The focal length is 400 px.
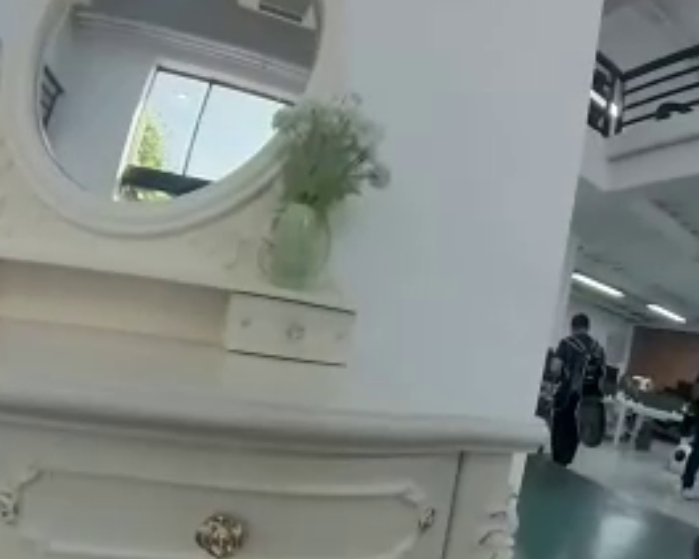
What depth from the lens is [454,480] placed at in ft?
1.073

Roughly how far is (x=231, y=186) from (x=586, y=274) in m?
5.452

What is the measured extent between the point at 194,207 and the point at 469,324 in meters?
0.558

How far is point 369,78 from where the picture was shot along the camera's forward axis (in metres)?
0.767

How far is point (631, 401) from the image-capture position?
4.703 meters

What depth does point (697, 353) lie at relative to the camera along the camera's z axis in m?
4.378

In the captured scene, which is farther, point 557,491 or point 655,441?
point 655,441

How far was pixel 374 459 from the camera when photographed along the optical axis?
0.923 feet

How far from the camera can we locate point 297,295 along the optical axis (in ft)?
1.884

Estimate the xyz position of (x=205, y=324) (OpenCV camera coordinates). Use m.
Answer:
(-0.204, 0.057, 0.581)

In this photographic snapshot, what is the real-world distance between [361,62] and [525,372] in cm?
75.1

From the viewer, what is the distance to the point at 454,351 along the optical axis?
800 millimetres

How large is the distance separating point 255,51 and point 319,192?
12.82 inches

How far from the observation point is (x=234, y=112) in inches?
28.37

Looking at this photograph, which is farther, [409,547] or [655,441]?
[655,441]

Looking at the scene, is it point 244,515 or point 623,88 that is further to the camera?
point 623,88

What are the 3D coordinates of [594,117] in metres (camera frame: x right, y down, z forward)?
(2.168, -1.669, 3.342)

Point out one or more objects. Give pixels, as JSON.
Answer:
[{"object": "oval mirror", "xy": [176, 70]}]
